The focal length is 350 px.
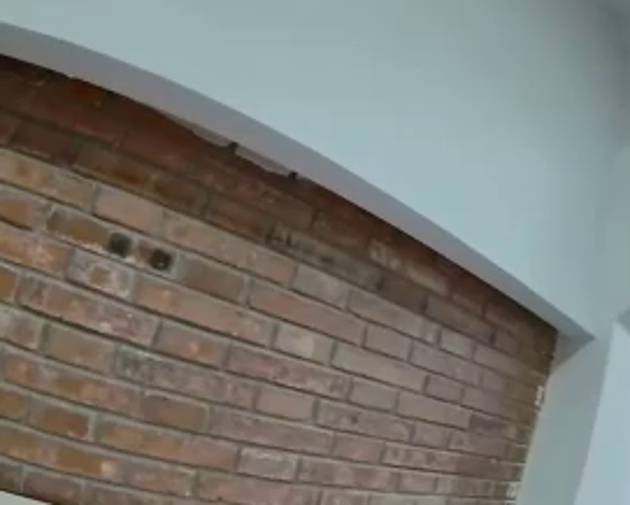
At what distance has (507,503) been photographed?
732 mm

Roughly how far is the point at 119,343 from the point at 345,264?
427 mm

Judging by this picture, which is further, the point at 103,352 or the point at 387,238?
the point at 387,238

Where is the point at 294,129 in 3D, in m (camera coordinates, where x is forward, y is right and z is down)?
(0.572, -0.035, -0.192)

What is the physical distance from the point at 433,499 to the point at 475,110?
0.924m

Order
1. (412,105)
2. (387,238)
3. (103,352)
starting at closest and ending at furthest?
1. (103,352)
2. (412,105)
3. (387,238)

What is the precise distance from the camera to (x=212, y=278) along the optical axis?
0.621 meters

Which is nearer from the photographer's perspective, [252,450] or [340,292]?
[252,450]

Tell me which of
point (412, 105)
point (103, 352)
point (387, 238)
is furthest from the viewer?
point (387, 238)

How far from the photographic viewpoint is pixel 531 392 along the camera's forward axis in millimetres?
836

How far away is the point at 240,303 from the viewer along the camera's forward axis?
2.056 feet

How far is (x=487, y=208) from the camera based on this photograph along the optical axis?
0.697 meters

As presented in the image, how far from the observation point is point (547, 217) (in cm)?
77.7

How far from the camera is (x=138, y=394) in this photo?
538 millimetres

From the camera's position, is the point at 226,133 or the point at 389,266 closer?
the point at 226,133

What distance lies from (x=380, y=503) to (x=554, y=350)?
2.409 feet

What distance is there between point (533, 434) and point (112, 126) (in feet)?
4.162

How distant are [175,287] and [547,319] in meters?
0.905

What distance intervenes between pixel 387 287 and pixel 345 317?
0.384ft

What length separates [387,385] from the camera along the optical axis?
27.01 inches

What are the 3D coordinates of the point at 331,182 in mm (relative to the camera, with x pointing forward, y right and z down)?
(647, 27, -124)

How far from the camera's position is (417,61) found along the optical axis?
702mm

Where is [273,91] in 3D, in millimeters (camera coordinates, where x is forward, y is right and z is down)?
(573, -70, -252)
